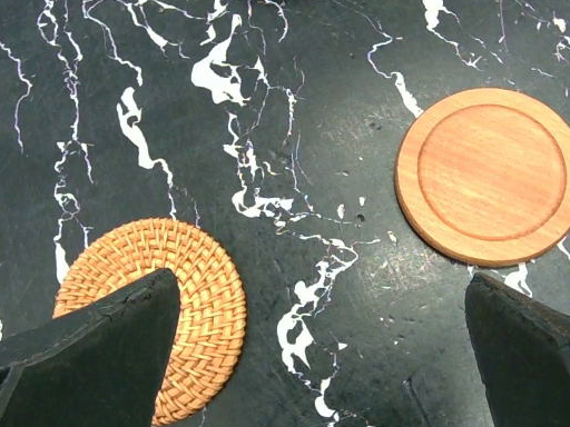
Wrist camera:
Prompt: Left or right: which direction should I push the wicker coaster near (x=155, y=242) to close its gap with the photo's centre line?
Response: right

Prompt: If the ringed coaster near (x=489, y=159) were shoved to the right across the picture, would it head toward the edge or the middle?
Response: the edge

